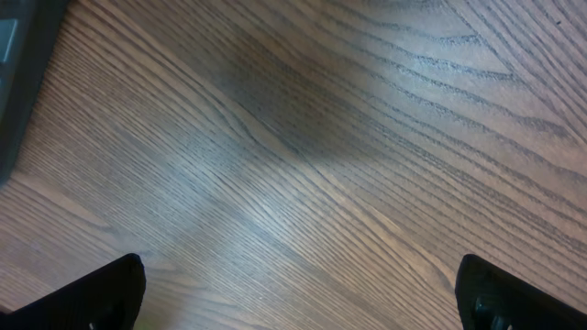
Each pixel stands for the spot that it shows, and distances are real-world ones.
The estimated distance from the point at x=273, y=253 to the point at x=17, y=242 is 24.5 cm.
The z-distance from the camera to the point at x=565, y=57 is 16.5 cm.
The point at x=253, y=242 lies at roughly 24.6 cm from the camera.
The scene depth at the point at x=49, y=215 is 25.9 cm.
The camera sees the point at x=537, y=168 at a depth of 19.4 cm.
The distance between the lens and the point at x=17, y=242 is 27.8 cm.
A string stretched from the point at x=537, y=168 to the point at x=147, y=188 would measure 27.9 cm.
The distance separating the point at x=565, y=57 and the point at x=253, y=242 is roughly 23.7 cm.
